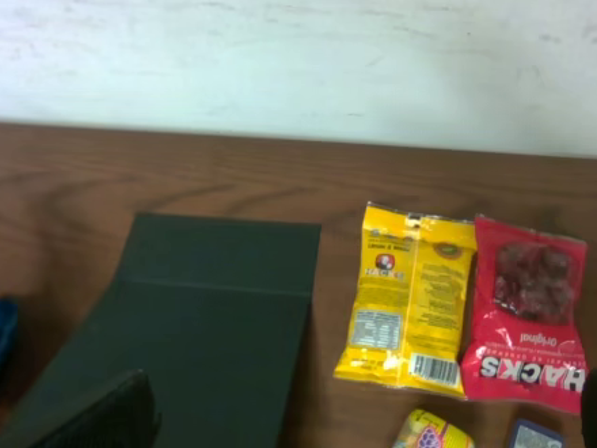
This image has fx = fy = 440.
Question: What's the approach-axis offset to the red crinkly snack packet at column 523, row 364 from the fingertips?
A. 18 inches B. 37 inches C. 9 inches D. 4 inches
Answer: C

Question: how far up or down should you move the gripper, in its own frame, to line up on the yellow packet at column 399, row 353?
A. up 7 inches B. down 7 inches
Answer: B

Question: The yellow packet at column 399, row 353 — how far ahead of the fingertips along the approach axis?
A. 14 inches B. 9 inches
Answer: B

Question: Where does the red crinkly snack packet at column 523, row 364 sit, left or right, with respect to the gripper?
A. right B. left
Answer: A

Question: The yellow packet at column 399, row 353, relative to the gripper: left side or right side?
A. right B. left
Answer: A

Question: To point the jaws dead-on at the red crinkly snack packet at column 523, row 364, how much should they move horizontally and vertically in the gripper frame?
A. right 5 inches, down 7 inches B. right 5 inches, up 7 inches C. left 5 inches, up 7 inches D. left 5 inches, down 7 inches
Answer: A

